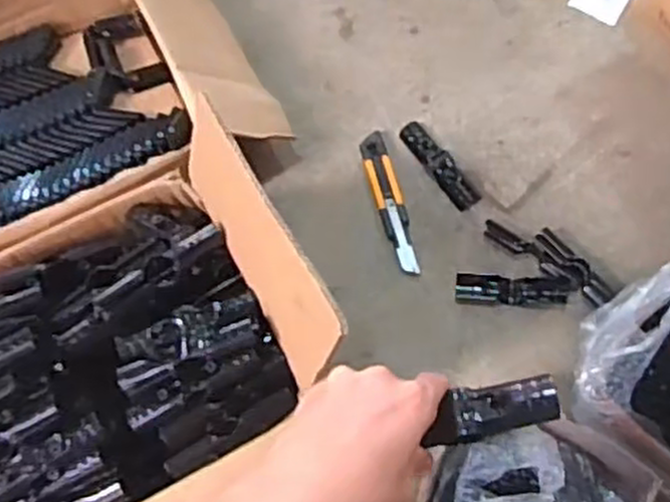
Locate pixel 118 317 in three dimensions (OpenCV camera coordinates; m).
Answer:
(-0.198, 0.064, 0.783)

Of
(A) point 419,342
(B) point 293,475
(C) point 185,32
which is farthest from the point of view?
(C) point 185,32

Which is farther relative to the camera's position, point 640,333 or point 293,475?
point 640,333

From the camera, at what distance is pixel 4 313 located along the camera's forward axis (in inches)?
32.13

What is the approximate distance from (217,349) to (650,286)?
43.9 centimetres

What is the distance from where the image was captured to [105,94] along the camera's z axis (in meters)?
1.004

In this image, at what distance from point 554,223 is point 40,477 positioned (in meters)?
0.603

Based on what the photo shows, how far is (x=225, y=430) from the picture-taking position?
757 mm

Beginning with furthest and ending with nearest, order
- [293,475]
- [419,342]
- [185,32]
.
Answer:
[185,32]
[419,342]
[293,475]

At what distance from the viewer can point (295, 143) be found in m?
1.006

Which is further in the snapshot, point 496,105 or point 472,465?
point 496,105

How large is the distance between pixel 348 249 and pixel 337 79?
0.240 m

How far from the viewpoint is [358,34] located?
107.6cm

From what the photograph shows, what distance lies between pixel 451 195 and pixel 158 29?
374 mm

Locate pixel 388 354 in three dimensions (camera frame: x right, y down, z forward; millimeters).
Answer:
(60, 117, 891)

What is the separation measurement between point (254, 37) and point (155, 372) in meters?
0.507

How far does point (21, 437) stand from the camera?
0.736 metres

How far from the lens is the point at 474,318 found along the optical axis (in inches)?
35.70

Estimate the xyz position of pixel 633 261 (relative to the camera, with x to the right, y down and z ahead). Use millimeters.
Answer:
(349, 11, 901)

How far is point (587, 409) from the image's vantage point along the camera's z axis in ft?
2.548

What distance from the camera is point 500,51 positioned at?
102.9 cm

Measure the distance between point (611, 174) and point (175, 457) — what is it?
1.933 ft

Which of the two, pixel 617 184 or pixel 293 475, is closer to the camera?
pixel 293 475
